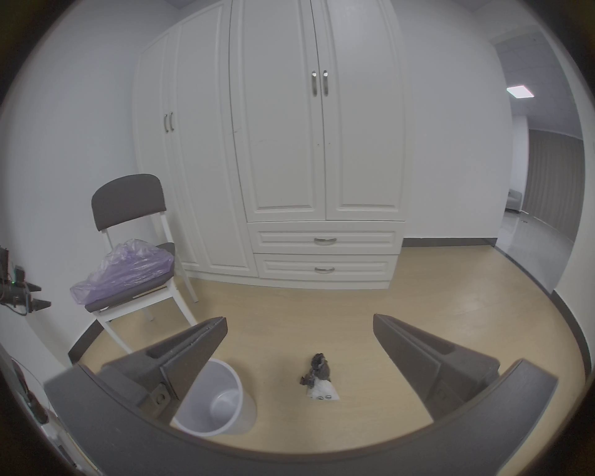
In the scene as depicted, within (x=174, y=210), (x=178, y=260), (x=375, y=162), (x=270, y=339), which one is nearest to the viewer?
(x=375, y=162)

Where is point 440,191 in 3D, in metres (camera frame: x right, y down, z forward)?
(1.204, -0.399, 1.044)

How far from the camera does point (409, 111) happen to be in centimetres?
47.5

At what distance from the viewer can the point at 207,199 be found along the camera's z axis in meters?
0.784

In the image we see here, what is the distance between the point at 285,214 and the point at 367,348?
2.357 ft

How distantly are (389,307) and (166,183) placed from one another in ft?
4.846

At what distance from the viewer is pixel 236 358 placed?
57.6 centimetres

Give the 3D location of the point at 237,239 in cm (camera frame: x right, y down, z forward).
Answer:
(-33.7, 0.5, 86.7)

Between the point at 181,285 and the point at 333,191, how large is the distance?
1.227 metres

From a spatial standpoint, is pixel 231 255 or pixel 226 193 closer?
pixel 226 193

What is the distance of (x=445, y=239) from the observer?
3.965ft

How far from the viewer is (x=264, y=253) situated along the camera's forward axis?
2.884 feet

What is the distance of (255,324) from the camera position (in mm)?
752

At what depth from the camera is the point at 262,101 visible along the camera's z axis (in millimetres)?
547

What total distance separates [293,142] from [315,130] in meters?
0.108

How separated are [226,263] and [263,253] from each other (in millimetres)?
287

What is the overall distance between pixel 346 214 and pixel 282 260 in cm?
42.6

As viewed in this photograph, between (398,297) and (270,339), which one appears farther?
(398,297)

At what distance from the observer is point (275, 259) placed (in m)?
0.891

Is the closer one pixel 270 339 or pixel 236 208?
pixel 270 339

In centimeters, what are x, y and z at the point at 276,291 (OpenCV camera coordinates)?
(-13.0, 33.2, 96.9)

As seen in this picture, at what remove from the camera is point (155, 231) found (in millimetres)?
1062

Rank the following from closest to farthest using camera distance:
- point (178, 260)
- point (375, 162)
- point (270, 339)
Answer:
point (375, 162) → point (270, 339) → point (178, 260)
